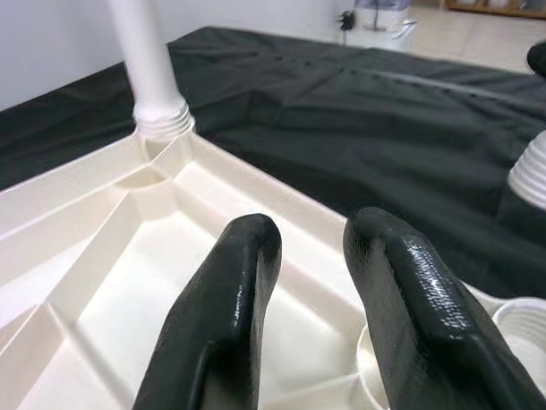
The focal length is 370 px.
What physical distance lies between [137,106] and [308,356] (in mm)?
251

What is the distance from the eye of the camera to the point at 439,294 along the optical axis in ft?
0.197

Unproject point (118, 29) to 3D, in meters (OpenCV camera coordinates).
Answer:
(-0.120, -0.137, 0.282)

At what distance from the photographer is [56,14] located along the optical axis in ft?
1.570

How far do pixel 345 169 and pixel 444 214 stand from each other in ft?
0.315

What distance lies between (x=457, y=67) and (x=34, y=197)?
0.545 m

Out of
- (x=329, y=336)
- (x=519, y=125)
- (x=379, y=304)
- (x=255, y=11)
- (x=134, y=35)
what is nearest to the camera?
(x=379, y=304)

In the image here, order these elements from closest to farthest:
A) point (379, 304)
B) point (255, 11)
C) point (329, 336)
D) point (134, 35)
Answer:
point (379, 304) → point (329, 336) → point (134, 35) → point (255, 11)

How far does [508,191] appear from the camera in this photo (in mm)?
313

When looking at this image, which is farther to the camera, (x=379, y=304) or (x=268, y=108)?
(x=268, y=108)

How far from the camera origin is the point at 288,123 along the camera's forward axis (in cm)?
41.3

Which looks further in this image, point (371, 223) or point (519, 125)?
point (519, 125)

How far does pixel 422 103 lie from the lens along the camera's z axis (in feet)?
1.442

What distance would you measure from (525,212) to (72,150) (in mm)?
427

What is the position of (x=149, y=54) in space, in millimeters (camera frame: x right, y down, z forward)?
(-100, -123, 297)

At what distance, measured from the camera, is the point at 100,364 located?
0.668 feet

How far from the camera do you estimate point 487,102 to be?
43.1 centimetres

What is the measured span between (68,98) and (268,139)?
0.291m

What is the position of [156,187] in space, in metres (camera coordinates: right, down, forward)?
(-0.093, -0.014, 0.294)

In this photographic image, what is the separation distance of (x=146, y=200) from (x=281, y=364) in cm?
16.6

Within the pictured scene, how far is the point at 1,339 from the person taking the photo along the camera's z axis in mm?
203

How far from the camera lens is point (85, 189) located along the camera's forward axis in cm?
29.7

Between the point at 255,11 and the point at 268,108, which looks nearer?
the point at 268,108
